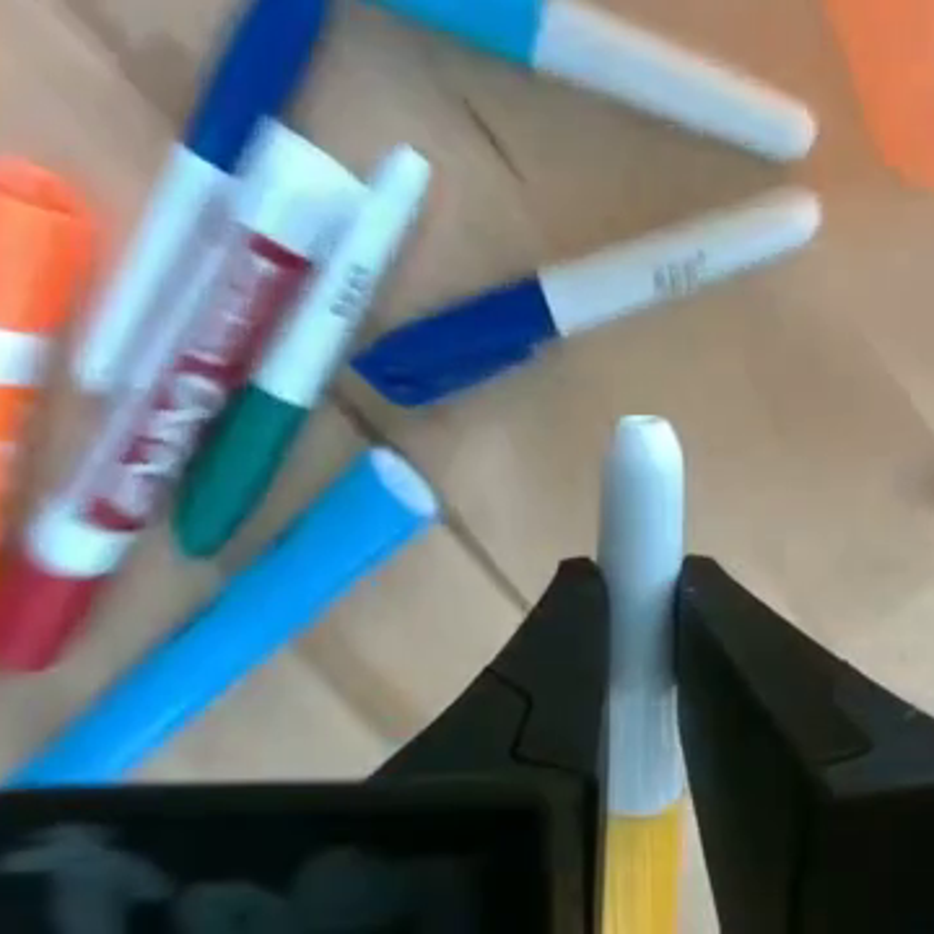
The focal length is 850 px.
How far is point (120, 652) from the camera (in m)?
0.178
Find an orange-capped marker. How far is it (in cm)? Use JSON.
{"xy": [27, 258], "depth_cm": 14.7}
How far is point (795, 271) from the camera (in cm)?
15.8
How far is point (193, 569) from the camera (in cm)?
17.4
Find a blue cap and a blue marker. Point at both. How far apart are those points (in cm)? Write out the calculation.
Blue cap: pixel (263, 55), depth: about 14.2 cm
Blue marker: pixel (460, 346), depth: about 15.5 cm
Gap in the image plane: about 5.7 cm
Depth gap = 15.5 - 14.2 = 1.3 cm
Distance = sqrt(gap in the image plane^2 + depth gap^2) = sqrt(5.7^2 + 1.3^2) = 5.8 cm
